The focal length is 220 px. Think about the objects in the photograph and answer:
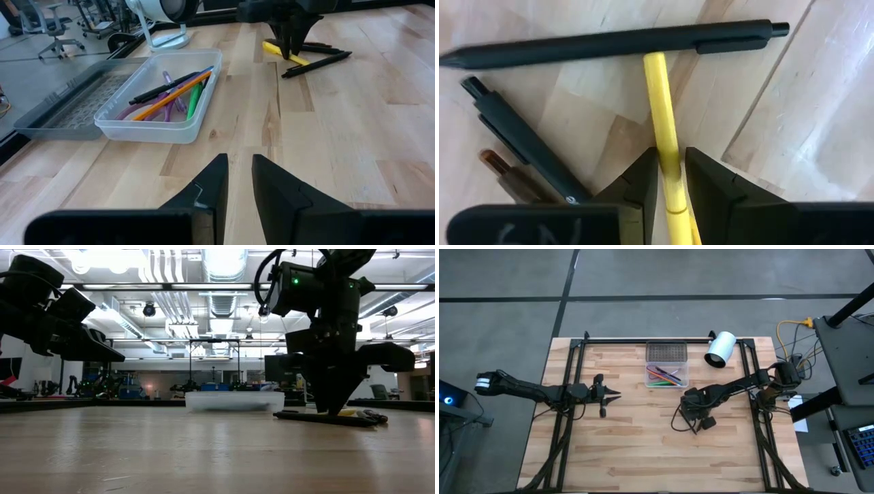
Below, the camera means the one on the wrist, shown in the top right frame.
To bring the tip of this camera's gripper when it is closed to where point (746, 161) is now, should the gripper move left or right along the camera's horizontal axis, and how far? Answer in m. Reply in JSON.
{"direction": "right", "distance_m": 0.036}

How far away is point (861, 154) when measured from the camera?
11.9cm

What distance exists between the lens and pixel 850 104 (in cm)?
11.2

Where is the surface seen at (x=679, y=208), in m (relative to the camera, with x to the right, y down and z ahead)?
(0.011, 0.041, 0.104)

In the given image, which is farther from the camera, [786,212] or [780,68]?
[780,68]

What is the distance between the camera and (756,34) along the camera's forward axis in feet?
0.302

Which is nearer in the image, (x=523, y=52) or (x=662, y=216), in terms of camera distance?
(x=523, y=52)

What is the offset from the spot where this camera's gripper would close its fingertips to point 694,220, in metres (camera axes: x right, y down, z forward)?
(0.010, 0.033, 0.006)

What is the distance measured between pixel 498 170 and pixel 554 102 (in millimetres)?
38

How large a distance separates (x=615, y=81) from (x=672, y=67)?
0.085ft

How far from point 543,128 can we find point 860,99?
155 millimetres

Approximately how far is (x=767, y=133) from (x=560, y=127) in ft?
0.324

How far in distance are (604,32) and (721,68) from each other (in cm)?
5.3

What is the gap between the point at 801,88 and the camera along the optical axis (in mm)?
107

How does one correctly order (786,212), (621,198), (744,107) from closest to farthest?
(786,212), (621,198), (744,107)

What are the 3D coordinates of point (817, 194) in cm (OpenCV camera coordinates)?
(9.0, 4.0, 12.1)

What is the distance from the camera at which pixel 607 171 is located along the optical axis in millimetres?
105

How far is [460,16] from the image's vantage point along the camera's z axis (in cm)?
8.4

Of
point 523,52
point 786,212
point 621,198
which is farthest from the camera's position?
point 523,52

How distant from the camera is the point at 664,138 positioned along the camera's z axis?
97mm

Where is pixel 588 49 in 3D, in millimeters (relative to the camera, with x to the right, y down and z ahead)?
(-26, -29, 87)

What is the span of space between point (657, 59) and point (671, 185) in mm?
56

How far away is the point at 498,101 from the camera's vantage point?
0.089m

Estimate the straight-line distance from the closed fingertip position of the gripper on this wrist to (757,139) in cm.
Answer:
4.2

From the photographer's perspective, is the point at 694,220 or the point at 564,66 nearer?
the point at 564,66

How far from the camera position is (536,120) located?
0.315 ft

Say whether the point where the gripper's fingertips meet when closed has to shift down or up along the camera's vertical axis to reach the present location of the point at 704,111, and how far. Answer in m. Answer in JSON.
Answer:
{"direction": "up", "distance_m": 0.023}
